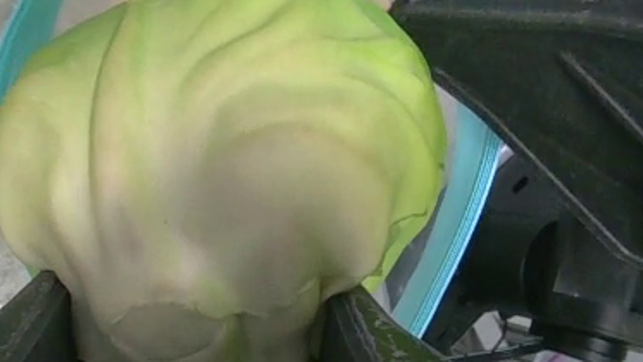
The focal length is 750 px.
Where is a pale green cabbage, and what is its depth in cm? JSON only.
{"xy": [221, 138], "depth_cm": 11.2}
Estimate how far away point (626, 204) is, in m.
0.166
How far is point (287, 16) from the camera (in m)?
0.121
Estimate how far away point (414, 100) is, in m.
0.126
